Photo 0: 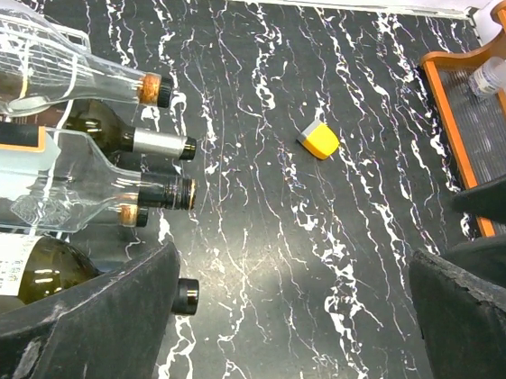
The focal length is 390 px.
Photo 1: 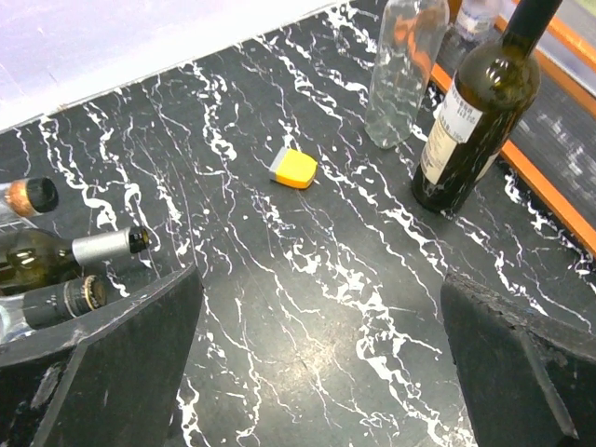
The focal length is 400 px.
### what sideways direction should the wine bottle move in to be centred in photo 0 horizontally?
right

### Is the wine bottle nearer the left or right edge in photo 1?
right

